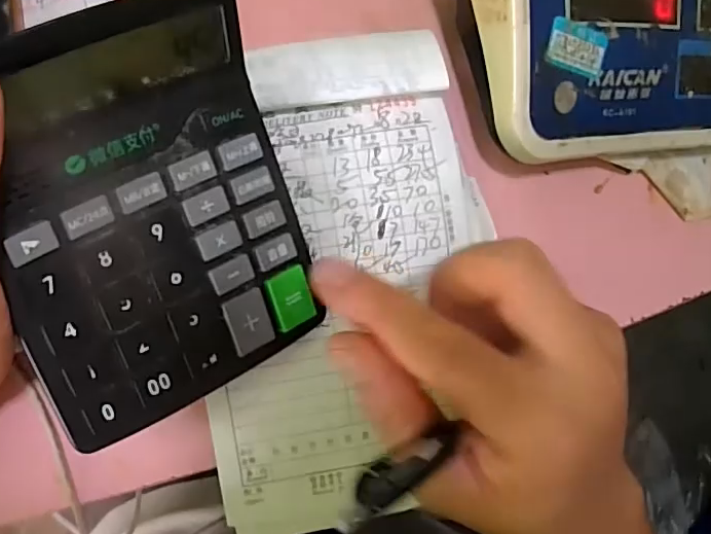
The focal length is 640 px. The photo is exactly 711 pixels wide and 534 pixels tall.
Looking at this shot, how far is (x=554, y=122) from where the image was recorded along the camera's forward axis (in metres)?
0.263

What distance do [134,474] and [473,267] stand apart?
0.573ft

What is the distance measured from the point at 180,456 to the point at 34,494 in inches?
2.79

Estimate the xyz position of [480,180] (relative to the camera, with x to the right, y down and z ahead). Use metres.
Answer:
(0.062, -0.042, 0.301)

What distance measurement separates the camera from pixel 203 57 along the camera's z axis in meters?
0.226

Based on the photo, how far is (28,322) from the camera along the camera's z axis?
0.629ft

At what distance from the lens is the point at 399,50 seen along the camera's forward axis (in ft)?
0.892

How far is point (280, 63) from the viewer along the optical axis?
10.37 inches

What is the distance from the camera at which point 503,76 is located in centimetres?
25.5

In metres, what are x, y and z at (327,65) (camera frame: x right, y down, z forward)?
(-0.008, -0.086, 0.265)

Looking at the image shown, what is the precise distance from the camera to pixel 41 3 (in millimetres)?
250

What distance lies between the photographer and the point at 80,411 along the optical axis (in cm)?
20.4

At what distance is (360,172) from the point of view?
0.905ft

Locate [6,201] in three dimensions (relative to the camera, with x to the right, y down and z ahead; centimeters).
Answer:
(-11.1, -2.4, 18.3)
